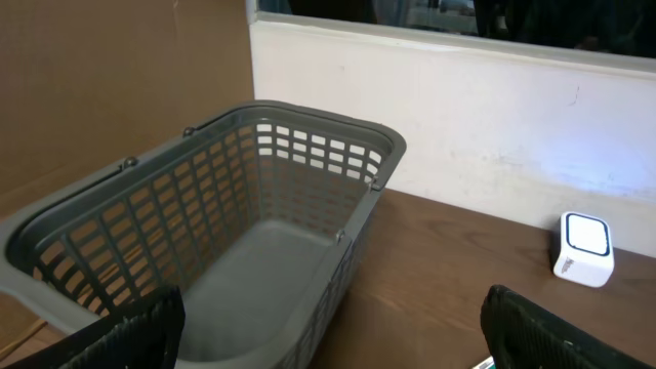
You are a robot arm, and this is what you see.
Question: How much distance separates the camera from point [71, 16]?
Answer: 0.440 m

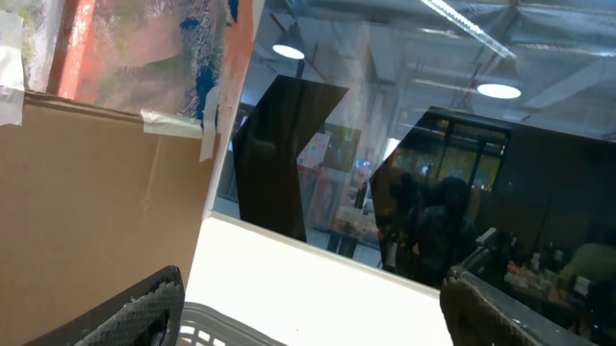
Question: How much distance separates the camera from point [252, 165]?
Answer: 0.891 m

